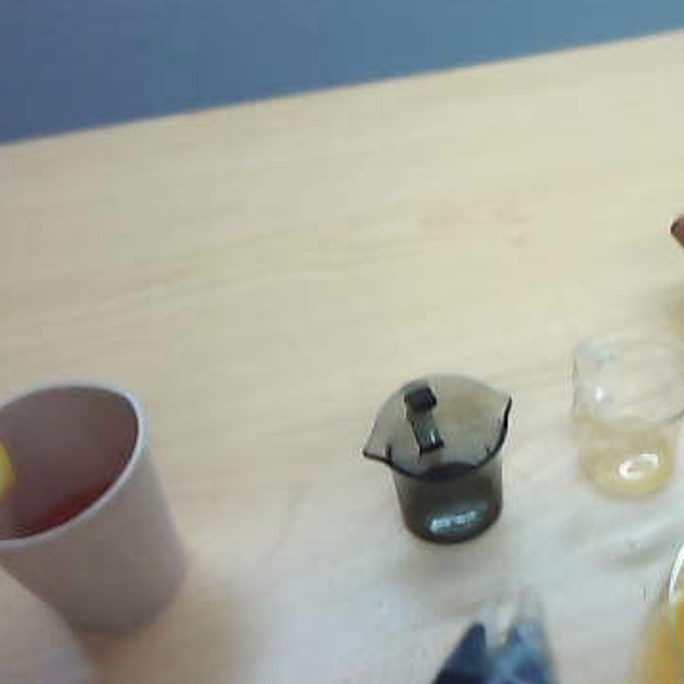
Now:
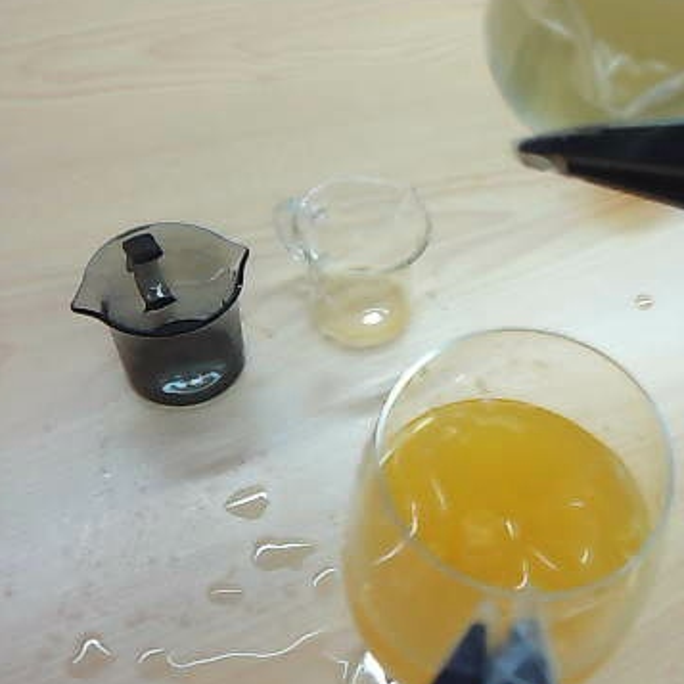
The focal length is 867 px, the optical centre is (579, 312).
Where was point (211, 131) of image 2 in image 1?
[473, 289]
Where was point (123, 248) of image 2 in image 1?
[405, 397]
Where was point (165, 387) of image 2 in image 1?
[433, 526]
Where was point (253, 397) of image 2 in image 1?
[511, 538]
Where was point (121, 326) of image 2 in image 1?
[401, 469]
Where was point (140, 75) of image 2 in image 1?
[415, 244]
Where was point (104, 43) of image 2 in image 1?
[386, 217]
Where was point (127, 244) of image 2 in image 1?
[409, 394]
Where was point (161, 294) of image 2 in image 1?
[434, 439]
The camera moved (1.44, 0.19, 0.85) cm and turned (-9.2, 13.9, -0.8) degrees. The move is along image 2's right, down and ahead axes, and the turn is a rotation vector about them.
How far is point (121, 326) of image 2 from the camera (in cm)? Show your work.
In image 1: (401, 469)
Lens distortion: small
Corrected for the turn = (401, 469) rotated by (9.2, -13.9, 0.8) degrees = (169, 330)
Shift in x = 169 - 121 = 48 px
Pixels from centre = 169 - 579 = -410 px
Depth = (focal length * move right - pixels from centre * move ahead) / shift = (867 * 1.44 - (-410) * 0.85) / 48 = (1248.48 - (-348.5)) / 48 = 1596.98 / 48 = 33.3 cm
